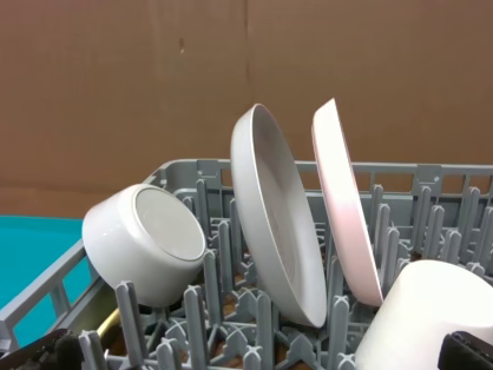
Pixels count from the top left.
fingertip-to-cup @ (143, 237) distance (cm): 23
